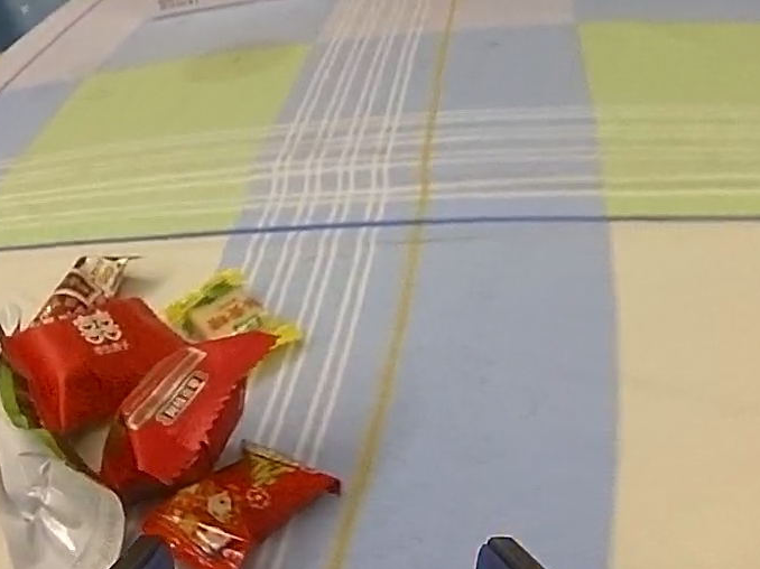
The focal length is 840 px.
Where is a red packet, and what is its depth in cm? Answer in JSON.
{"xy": [242, 515], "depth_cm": 21.7}
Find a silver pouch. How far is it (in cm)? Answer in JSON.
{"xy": [52, 515], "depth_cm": 23.9}
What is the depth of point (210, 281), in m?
0.304
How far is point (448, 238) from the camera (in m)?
0.305
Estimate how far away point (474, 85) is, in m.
0.382
